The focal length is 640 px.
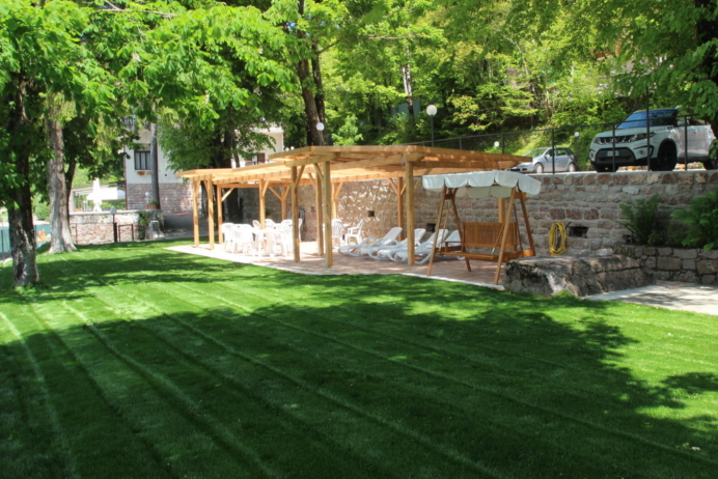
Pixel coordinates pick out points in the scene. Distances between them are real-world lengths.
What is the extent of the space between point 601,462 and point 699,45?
28.9 feet

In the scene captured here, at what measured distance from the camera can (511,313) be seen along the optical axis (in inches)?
307

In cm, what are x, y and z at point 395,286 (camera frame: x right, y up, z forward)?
(61, -77, 1043)

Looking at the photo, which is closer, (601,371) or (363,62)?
(601,371)

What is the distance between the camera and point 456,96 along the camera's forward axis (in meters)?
32.9

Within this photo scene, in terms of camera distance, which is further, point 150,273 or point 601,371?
point 150,273

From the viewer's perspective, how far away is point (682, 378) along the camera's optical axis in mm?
4950

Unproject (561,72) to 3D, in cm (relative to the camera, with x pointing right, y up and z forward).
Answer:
(452, 373, 1395)

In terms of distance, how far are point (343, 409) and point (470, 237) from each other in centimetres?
725

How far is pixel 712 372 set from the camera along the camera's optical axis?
5.11 meters

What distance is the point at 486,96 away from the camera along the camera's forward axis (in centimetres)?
3198

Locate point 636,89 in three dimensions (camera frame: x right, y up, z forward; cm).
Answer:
(453, 245, 1015)

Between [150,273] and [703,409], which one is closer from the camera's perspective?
[703,409]

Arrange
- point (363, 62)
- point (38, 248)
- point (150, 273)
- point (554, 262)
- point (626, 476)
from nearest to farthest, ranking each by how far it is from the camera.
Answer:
point (626, 476) < point (554, 262) < point (150, 273) < point (363, 62) < point (38, 248)

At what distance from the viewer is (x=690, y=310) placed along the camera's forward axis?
25.7 feet

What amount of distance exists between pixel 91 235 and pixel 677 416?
27198 mm

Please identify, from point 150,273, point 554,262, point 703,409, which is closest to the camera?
point 703,409

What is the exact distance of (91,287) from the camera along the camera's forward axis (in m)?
11.8

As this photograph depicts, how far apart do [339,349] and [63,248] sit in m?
18.0

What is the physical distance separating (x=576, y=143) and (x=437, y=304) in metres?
8.29

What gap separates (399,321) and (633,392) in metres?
3.28

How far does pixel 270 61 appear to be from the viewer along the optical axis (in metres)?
10.9

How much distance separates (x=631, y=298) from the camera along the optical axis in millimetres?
8935
